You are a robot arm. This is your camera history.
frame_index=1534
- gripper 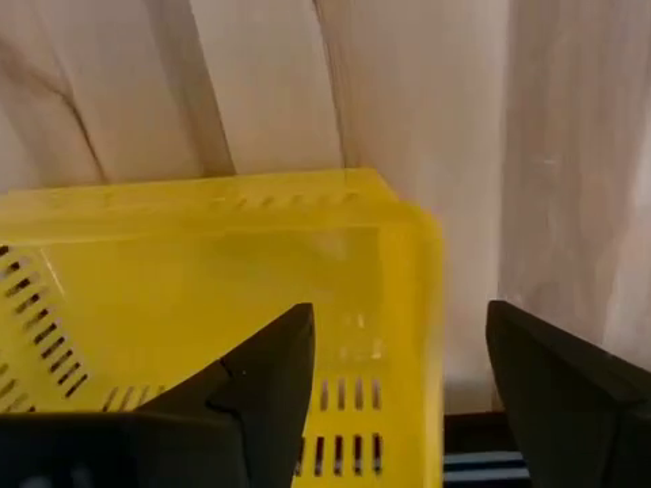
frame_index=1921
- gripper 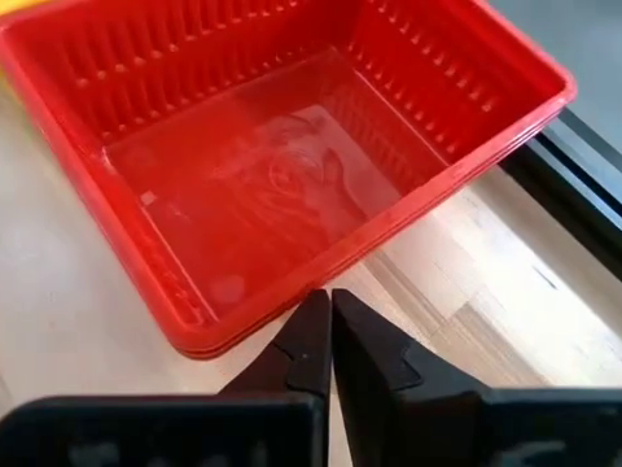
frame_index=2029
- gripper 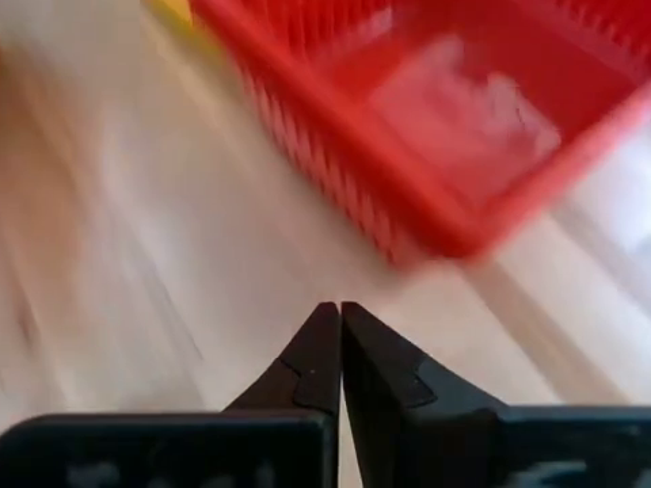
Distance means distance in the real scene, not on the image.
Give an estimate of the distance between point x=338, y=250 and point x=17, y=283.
about 11.5cm
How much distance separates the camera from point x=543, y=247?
about 16.5cm
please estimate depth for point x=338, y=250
about 16.1cm
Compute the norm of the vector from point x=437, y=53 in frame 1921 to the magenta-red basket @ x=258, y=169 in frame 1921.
about 9.5cm
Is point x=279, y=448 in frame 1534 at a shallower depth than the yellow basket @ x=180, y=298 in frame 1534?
yes
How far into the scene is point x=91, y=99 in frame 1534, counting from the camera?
about 15.3cm
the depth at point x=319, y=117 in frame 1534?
about 14.5cm
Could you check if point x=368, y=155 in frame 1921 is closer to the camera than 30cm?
yes
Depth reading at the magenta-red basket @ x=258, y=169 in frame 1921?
about 18.9cm
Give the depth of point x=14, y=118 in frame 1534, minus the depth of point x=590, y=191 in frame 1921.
-4.5cm
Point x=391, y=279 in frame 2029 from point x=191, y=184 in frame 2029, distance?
about 8.4cm
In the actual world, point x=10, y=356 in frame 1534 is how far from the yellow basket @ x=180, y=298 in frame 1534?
about 6.2cm
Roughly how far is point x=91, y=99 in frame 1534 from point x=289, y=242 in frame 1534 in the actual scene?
about 8.1cm
